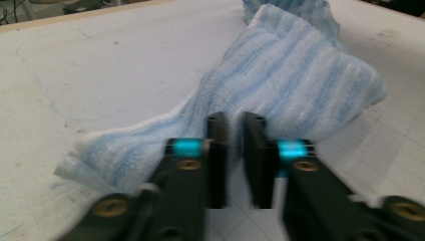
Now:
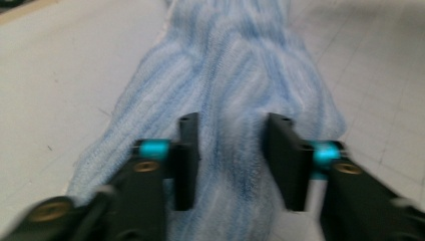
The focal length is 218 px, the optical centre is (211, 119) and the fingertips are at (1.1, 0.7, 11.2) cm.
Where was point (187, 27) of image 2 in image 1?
[273, 21]
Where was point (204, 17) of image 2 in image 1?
[287, 18]
